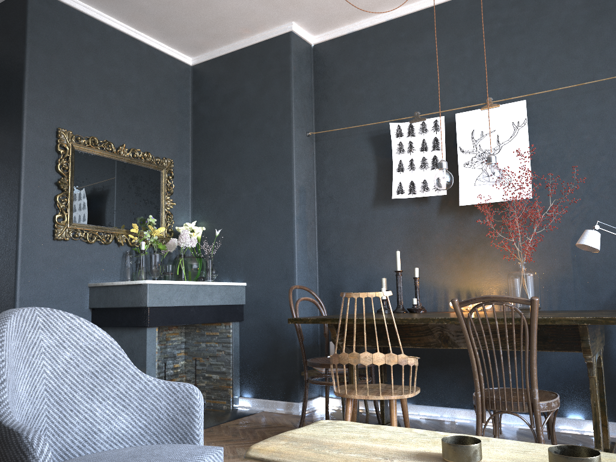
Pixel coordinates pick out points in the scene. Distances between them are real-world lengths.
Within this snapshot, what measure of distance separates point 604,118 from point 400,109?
135cm

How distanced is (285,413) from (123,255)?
1.69 metres

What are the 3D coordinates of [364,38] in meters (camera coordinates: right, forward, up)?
(0.45, 4.21, 1.58)

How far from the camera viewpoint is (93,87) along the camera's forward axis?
12.9 ft

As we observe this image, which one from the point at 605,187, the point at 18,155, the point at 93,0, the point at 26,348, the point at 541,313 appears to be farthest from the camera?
the point at 93,0

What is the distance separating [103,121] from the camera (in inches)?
157

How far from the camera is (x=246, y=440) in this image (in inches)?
125

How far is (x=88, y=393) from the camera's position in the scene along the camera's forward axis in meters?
1.50

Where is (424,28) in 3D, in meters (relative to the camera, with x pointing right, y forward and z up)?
(0.86, 3.94, 1.56)

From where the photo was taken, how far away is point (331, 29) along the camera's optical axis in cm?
432

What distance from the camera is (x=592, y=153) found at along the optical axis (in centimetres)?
327

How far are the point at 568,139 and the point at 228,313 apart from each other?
265cm

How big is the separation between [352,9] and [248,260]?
208 cm

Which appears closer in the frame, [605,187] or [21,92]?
[605,187]

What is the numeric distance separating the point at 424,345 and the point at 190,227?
2481 millimetres

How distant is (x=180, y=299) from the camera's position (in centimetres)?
367

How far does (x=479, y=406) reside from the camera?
2156 mm

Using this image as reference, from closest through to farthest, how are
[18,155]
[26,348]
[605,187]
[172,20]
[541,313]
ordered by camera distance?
[26,348]
[541,313]
[605,187]
[18,155]
[172,20]

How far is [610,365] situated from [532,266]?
717mm

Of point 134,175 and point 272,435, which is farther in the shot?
point 134,175

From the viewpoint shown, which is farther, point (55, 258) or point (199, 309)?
point (199, 309)

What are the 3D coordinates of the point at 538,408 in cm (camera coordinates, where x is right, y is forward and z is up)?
(88, 204, -65)

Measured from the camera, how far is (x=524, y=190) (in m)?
3.35
